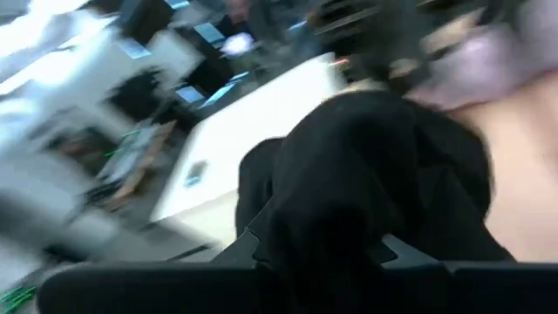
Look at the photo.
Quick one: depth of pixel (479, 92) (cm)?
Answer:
It's roughly 46.9 cm from the lens.
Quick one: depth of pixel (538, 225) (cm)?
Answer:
It's roughly 34.5 cm from the lens.
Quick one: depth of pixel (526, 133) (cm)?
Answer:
It's roughly 42.0 cm from the lens.
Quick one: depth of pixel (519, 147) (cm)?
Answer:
It's roughly 41.5 cm from the lens.
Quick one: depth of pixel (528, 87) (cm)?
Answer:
It's roughly 46.0 cm from the lens.
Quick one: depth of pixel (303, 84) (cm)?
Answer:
It's roughly 61.9 cm from the lens.
